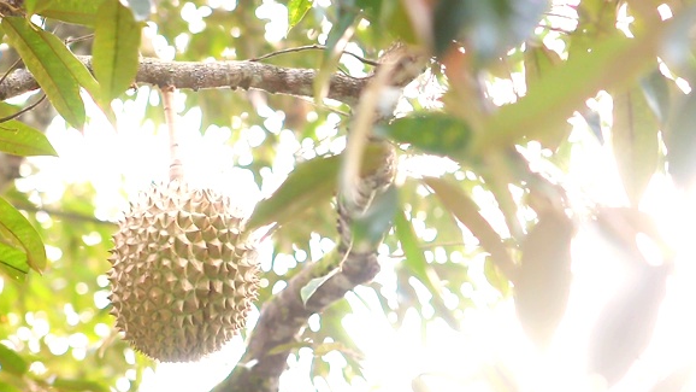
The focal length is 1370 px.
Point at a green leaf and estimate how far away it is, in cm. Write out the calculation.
Location: (568, 88)
Opposite edges: (472, 146), (670, 21)
Apparent size = √((670 - 472)² + (146 - 21)²) = 234 px
Actual size ≈ 15.8 cm
Distance from the camera = focal length × actual size / apparent size = 1370 × 15.8 / 234 = 92.5 cm
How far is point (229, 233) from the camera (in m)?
1.770
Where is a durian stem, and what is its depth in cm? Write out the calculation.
Location: (172, 134)
Opposite edges: (167, 87), (177, 180)
Apparent size = √((177 - 167)² + (180 - 87)²) = 94 px
Actual size ≈ 12.5 cm
Distance from the camera = focal length × actual size / apparent size = 1370 × 12.5 / 94 = 182.2 cm
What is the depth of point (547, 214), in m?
1.076
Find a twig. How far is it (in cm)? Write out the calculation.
Location: (311, 47)
Opposite edges: (249, 59), (378, 63)
Apparent size = √((378 - 249)² + (63 - 59)²) = 129 px
Actual size ≈ 14.3 cm
Distance from the camera = focal length × actual size / apparent size = 1370 × 14.3 / 129 = 151.9 cm
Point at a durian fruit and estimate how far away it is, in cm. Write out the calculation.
Location: (182, 273)
Opposite edges: (180, 360), (184, 183)
Apparent size = √((184 - 180)² + (360 - 183)²) = 177 px
Actual size ≈ 22.3 cm
Distance from the camera = focal length × actual size / apparent size = 1370 × 22.3 / 177 = 172.6 cm
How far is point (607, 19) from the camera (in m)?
1.286
